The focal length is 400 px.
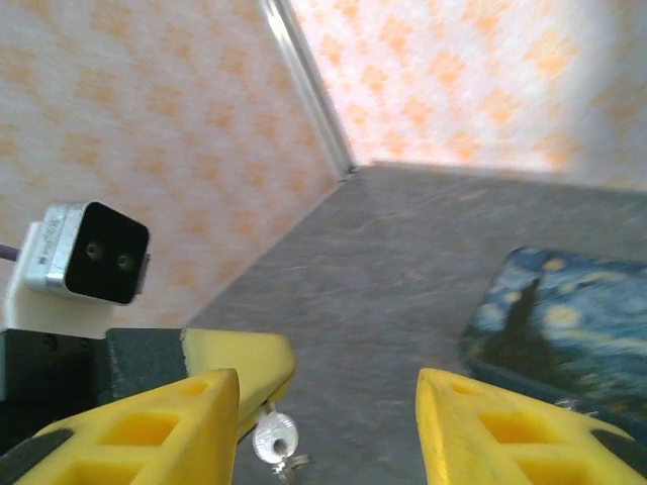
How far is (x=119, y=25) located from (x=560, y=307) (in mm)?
650

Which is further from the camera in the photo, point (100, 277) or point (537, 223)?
point (537, 223)

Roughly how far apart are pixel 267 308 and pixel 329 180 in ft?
1.253

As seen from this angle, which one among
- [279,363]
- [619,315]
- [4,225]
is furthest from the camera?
[4,225]

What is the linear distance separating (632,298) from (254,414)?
0.282 meters

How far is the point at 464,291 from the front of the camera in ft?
1.462

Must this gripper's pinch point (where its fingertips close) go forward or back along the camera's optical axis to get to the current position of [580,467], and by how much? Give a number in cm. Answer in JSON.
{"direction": "back", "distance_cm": 3.5}

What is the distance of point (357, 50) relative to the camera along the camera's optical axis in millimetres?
655

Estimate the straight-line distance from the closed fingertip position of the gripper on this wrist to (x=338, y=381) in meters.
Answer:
0.348

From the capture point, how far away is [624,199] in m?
0.455

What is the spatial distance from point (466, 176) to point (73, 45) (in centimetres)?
59.5

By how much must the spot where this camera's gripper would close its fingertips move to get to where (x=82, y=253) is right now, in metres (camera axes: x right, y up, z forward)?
(-0.105, 0.029, 0.074)

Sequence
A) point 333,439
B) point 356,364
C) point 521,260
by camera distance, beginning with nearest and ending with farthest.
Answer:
point 521,260, point 333,439, point 356,364

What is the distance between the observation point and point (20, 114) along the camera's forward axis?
51.0 centimetres

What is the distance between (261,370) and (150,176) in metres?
0.568

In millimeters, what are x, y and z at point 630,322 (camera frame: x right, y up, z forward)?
(207, -57, 268)

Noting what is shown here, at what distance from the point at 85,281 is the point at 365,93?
63.0cm

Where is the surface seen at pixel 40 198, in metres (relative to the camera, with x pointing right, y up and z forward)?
(-0.396, 0.056, 0.540)

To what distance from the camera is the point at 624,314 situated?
0.899 ft

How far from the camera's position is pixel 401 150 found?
735 mm

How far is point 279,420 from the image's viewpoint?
5.89 inches

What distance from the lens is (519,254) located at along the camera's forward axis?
35.4cm

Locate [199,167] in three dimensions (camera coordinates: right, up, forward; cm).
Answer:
(-21.9, 12.3, 67.4)

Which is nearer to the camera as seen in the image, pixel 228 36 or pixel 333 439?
pixel 333 439

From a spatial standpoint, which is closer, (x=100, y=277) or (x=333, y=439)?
(x=100, y=277)

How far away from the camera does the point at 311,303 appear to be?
53.6 cm

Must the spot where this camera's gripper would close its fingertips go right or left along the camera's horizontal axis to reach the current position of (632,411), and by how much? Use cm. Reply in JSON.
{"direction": "right", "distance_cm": 17.8}
